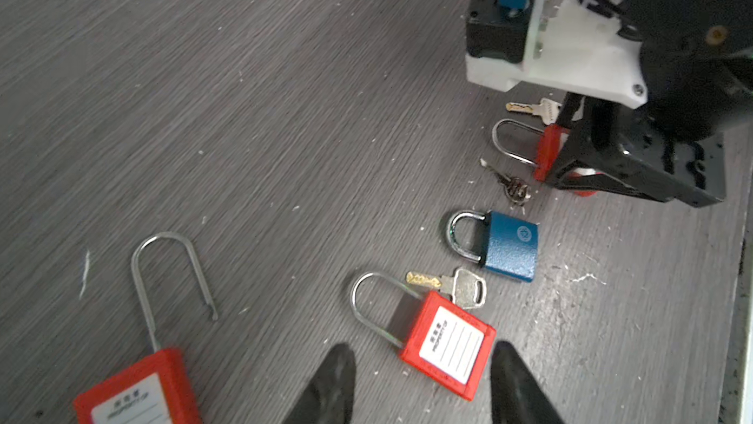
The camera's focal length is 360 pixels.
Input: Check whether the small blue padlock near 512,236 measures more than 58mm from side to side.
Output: no
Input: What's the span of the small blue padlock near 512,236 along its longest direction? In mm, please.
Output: 62
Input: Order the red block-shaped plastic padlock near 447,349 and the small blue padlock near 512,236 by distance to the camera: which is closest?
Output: red block-shaped plastic padlock
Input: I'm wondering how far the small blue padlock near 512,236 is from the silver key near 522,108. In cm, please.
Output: 11
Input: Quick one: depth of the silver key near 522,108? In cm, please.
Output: 30
